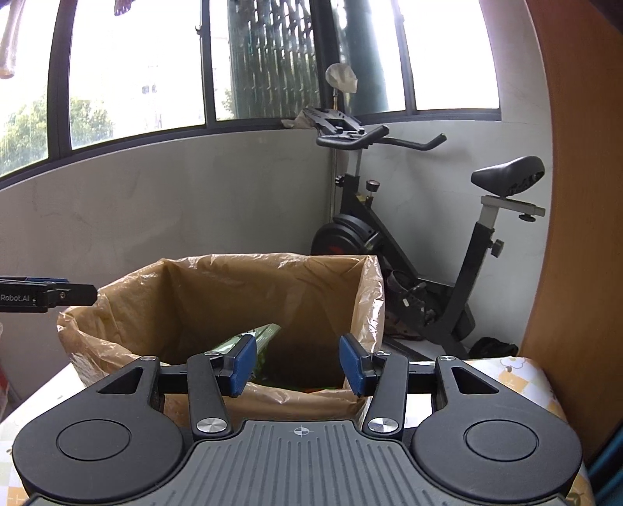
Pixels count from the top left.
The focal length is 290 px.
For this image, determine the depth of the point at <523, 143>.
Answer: About 72 cm
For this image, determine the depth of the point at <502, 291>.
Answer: About 95 cm
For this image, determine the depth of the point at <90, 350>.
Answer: About 18 cm
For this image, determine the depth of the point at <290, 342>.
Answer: About 35 cm
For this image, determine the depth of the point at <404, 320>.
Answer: About 86 cm
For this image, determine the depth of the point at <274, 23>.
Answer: About 131 cm
